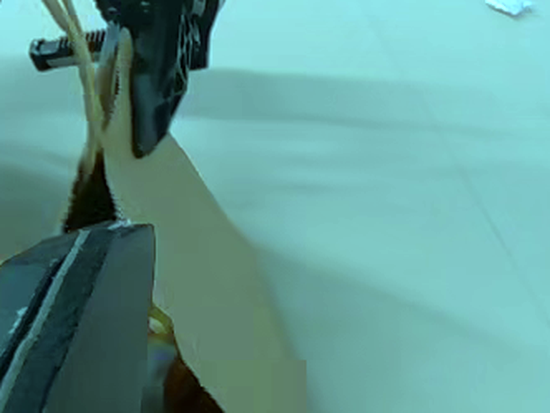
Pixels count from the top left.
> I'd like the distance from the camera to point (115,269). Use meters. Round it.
0.08 m
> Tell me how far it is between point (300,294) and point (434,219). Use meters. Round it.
0.11 m
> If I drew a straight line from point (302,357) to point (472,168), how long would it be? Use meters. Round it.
0.20 m
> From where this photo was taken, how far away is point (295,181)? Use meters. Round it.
0.43 m
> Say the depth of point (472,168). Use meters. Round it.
0.45 m
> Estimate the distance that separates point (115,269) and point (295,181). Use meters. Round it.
0.35 m
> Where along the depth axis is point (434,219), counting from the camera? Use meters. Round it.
0.41 m
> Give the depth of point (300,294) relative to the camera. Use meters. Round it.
0.36 m
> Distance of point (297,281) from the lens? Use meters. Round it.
0.37 m
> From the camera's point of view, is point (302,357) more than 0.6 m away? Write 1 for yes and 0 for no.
0
